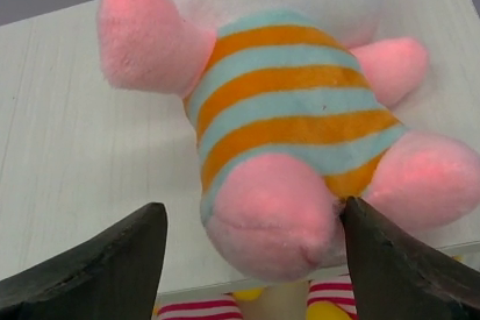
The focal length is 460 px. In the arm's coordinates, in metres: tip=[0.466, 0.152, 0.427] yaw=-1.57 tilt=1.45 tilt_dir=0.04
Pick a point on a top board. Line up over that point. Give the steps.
Top board: at (13, 160)
Spot straight below the gripper: (254, 210)
Offset right in the picture ≈ -0.149 m
Offset up in the picture ≈ 0.065 m
Picture right, in the arm's axes = (cos(yaw), sin(yaw)) = (cos(-1.57), sin(-1.57)) = (0.001, -1.000)
Picture up, in the arm's axes = (-sin(yaw), cos(yaw)) = (1.000, 0.001)
Move = offset right × picture right + offset up × picture up = -0.149 × (0.001, -1.000) + 0.065 × (1.000, 0.001) = (0.065, 0.149) m
New position = tip + move = (0.466, 0.152) + (0.065, 0.149) = (0.531, 0.301) m
Length of the move = √(0.065² + 0.149²) = 0.163 m
Lined up before moving (within 0.02 m)? 0.163 ≥ 0.02, so no
